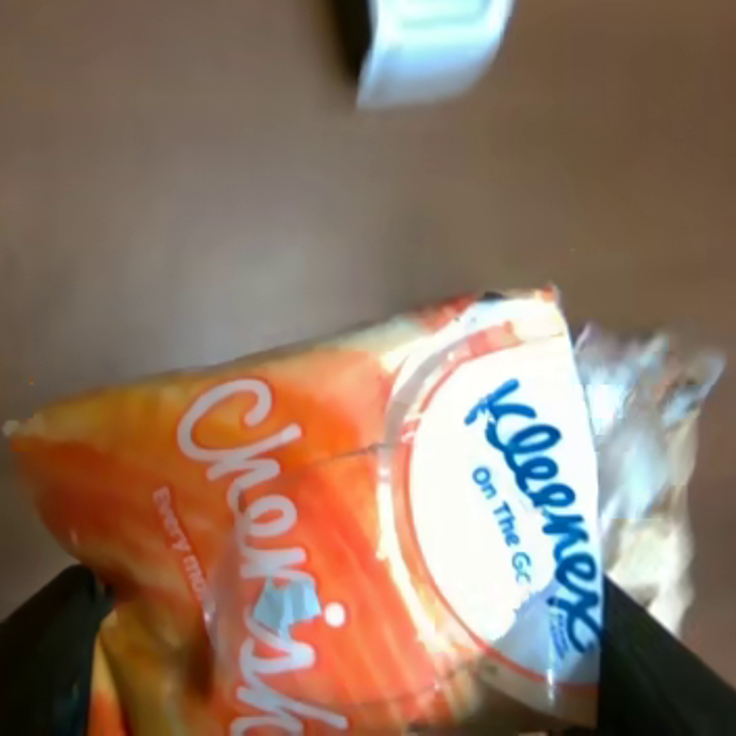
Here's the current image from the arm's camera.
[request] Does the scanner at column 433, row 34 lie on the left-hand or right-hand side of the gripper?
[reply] right
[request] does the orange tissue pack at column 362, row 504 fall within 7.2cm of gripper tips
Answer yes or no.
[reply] yes
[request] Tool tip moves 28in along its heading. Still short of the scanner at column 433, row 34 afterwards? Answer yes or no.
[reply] no
